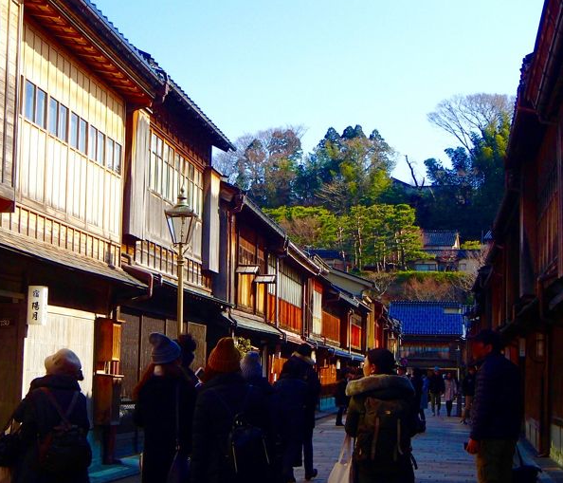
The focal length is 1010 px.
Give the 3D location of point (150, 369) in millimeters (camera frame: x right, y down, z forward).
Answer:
(-1081, 1054, 8343)

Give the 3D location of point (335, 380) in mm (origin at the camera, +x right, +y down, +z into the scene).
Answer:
(2893, 7396, 53710)

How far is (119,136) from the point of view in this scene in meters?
18.0

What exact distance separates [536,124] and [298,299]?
67.3ft

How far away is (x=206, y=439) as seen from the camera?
725cm

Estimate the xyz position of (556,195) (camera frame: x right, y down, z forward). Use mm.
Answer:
(4934, -815, 18131)

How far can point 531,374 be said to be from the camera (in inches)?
1079

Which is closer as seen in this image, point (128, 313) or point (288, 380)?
point (288, 380)

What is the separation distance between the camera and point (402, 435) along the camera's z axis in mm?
8341

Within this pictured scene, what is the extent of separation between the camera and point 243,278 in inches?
1155

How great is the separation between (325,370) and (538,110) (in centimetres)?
3450

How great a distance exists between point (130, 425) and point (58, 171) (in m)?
6.19

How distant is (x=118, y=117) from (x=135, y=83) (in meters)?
0.92

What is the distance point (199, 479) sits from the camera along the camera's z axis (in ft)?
23.7

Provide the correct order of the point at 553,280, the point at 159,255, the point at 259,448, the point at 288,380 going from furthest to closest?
the point at 159,255
the point at 553,280
the point at 288,380
the point at 259,448

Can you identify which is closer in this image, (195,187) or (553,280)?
(553,280)

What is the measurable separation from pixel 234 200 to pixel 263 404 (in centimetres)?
1872

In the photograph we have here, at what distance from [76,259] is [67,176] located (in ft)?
4.76

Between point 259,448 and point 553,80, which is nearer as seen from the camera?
point 259,448

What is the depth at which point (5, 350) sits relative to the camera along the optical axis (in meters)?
14.0

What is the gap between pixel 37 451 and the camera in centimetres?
744

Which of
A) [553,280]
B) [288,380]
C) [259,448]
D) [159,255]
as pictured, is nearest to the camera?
[259,448]

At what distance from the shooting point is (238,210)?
26.3 m
